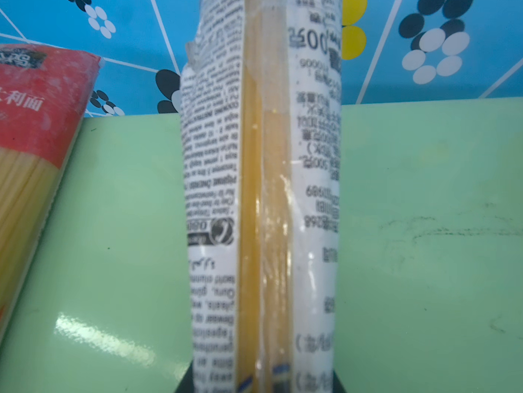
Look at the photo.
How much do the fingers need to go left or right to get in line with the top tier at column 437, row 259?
99 millimeters right.
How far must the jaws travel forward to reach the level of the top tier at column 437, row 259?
45 millimeters.
